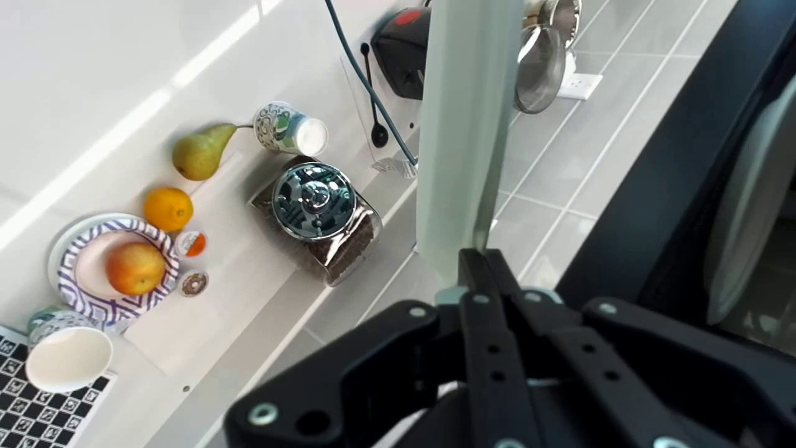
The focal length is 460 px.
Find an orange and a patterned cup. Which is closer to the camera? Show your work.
Orange: at (168, 209), depth ≈ 66.4 cm
Patterned cup: at (278, 127), depth ≈ 73.2 cm
Compare the depths: 66.4 < 73.2
Closer: orange
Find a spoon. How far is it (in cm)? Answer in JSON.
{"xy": [379, 134], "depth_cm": 95.6}
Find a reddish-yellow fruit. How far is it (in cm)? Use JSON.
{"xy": [135, 267], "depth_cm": 64.8}
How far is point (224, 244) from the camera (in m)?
0.785
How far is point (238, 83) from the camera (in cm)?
73.1
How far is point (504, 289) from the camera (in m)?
0.136
